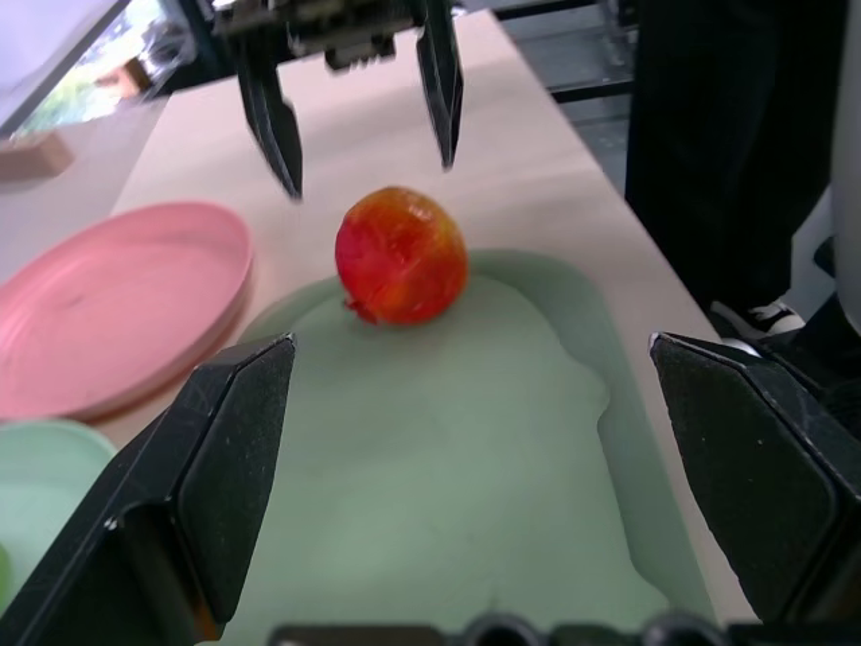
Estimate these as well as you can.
In reality, the apple is 0.065 m wide.
The apple has a depth from the camera of 0.246 m.
